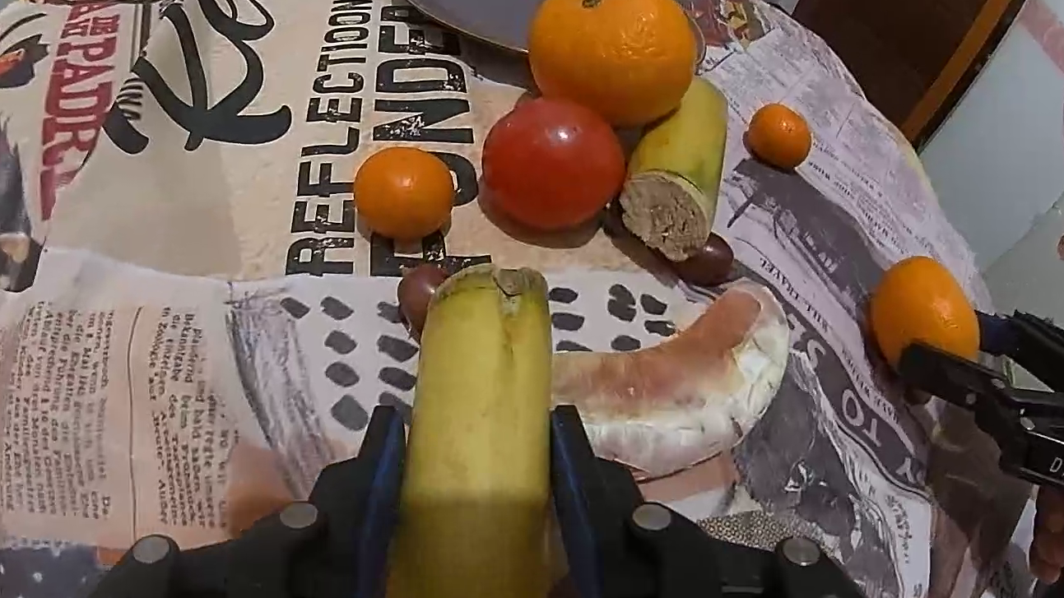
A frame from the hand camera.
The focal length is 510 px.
Q1. which way does the orange @ column 611, row 42 move in the image to get to the red tomato @ column 552, row 161, up or down?
A1. Down

Q2. Is the red tomato @ column 552, row 161 slimmer than 3 centimeters?
A2. No

